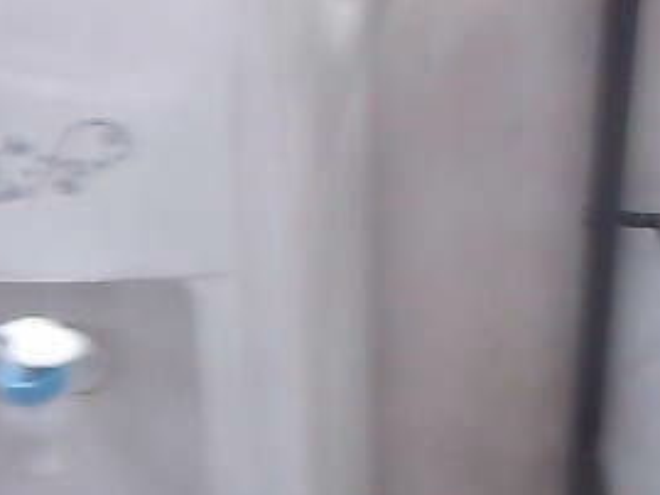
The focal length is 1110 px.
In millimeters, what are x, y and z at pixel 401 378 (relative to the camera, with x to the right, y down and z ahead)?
(49, 90, 760)

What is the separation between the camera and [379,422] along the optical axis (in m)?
0.78

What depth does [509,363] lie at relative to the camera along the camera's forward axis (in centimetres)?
74.5

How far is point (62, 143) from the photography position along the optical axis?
37.6 cm

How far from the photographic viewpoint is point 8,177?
383 millimetres

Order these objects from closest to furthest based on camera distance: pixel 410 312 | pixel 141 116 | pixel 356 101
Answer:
1. pixel 141 116
2. pixel 356 101
3. pixel 410 312

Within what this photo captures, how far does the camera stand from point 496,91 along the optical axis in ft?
2.18

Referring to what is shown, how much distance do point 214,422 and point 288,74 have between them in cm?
13.7

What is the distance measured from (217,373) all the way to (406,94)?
0.31 m

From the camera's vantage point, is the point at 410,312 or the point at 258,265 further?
the point at 410,312

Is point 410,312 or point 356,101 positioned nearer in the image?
point 356,101

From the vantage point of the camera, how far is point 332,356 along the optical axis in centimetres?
52.3

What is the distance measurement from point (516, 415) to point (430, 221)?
158 mm

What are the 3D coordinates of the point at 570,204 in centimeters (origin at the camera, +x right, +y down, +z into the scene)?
(15.1, -2.7, 69.0)

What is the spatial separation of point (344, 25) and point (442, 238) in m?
0.23

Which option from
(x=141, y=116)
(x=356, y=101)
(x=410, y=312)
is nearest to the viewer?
(x=141, y=116)

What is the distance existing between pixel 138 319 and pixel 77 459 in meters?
0.09

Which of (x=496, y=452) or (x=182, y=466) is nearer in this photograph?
(x=182, y=466)

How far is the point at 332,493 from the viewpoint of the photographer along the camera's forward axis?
561mm

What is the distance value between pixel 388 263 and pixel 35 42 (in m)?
0.39

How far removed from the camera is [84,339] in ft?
1.44

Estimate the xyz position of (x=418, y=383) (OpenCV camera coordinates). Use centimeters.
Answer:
(6.0, 9.3, 76.1)

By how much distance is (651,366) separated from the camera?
71.2cm
